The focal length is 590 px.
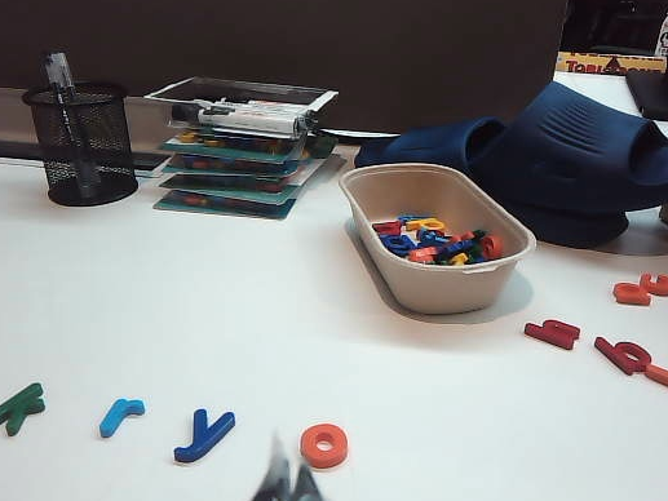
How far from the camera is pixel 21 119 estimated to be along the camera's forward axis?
2.516 feet

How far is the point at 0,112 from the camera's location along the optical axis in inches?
30.22

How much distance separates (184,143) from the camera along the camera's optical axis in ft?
1.980

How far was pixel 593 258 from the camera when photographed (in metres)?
0.490

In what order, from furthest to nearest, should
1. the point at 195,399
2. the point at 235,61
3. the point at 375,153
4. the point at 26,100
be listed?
the point at 235,61 → the point at 375,153 → the point at 26,100 → the point at 195,399

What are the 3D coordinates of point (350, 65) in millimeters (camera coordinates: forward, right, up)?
(688, 20, 217)

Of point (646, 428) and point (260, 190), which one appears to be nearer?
point (646, 428)

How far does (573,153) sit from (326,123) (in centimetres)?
33.5

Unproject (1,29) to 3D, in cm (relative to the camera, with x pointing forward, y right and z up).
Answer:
(74.4, -41.4, 27.7)

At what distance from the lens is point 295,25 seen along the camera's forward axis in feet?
2.216

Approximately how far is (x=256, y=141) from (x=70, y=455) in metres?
0.366

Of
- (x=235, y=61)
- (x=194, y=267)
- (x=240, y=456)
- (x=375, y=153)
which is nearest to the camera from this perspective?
(x=240, y=456)

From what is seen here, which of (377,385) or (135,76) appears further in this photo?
(135,76)

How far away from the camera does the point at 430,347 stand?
38.3 cm

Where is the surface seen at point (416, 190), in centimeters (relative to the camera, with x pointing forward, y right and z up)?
(54.4, 7.7, 5.6)

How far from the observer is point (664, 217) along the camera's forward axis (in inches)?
21.54

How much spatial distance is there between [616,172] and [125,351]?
0.388 meters

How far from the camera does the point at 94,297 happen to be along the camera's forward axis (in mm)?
434

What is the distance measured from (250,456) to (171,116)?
1.376 feet

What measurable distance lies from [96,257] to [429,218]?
288 millimetres

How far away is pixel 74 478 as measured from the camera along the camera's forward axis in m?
0.292

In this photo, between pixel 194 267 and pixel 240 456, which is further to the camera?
pixel 194 267

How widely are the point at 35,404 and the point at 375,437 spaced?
189mm
